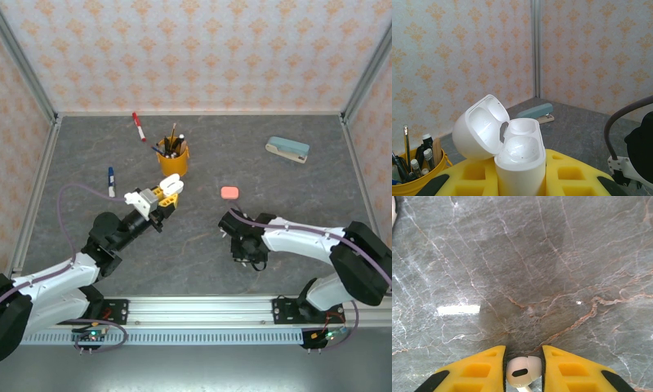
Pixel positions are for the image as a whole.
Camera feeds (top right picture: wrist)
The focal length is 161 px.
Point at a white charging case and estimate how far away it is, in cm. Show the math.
Pixel: (522, 161)
Edges: (470, 107), (542, 182)
Size in pixels = √((542 − 470)² + (182 − 107)²) = 104 px
Real size ≈ 4.3 cm
Depth = focal length × real size / size in pixels = 161 × 4.3 / 104 = 6.7 cm
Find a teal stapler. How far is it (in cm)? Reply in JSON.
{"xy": [535, 113], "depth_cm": 59.8}
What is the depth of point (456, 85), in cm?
60.9
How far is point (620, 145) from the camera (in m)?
0.47
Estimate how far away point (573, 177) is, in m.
0.07
